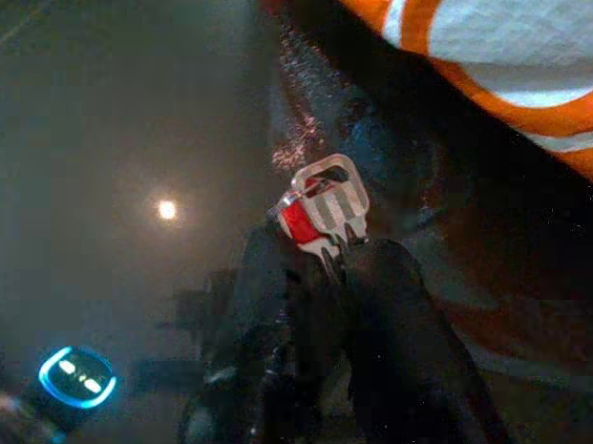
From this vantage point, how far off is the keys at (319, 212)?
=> 89 mm
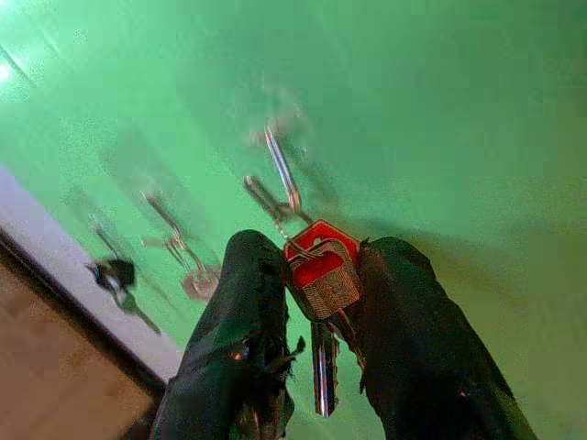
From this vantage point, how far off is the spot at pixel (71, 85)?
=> 171 mm
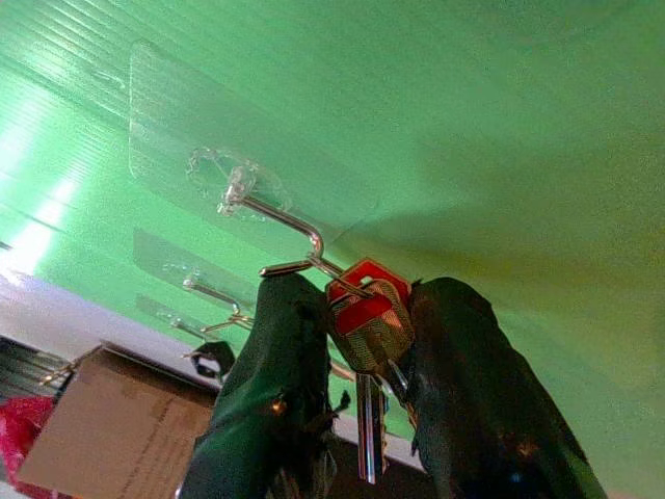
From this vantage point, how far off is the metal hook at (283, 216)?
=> 116 mm
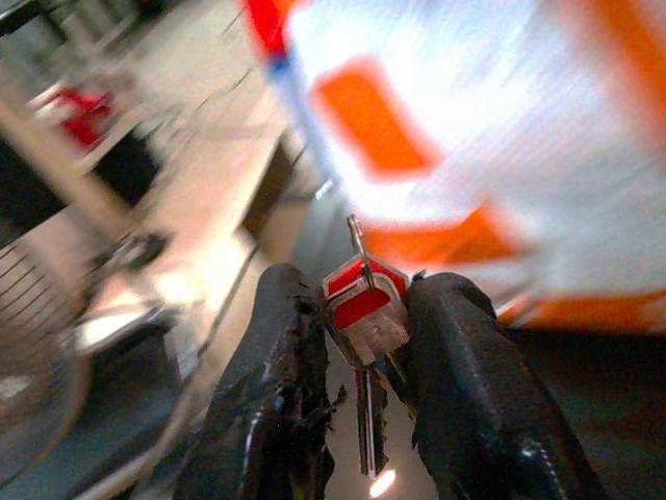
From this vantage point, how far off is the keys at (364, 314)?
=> 91 mm
